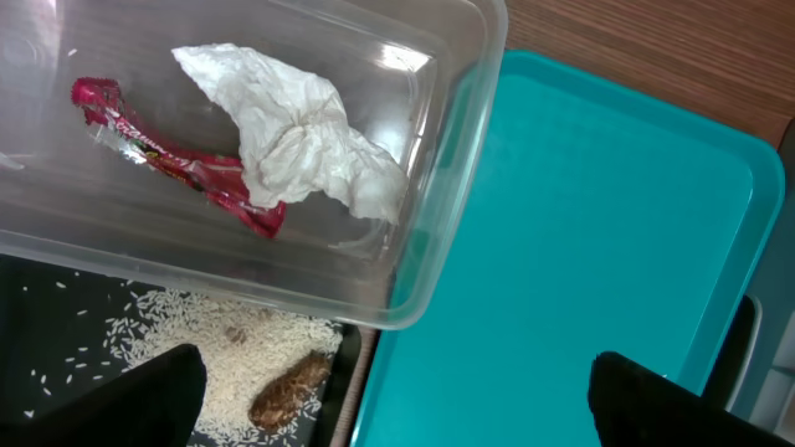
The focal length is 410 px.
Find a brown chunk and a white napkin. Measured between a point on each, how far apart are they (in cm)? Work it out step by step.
Brown chunk: pixel (277, 404), depth: about 30.2 cm
White napkin: pixel (304, 154), depth: about 26.5 cm
Offset across the image: about 18.4 cm
Depth offset = 30.2 - 26.5 = 3.7 cm
Total distance = sqrt(offset across the image^2 + depth offset^2) = sqrt(18.4^2 + 3.7^2) = 18.8 cm
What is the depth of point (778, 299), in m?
0.332
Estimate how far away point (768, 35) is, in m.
0.339
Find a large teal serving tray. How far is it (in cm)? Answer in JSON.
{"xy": [627, 193], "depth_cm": 34.0}
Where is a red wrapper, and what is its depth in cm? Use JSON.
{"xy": [211, 173], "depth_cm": 25.5}
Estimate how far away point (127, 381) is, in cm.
7.2
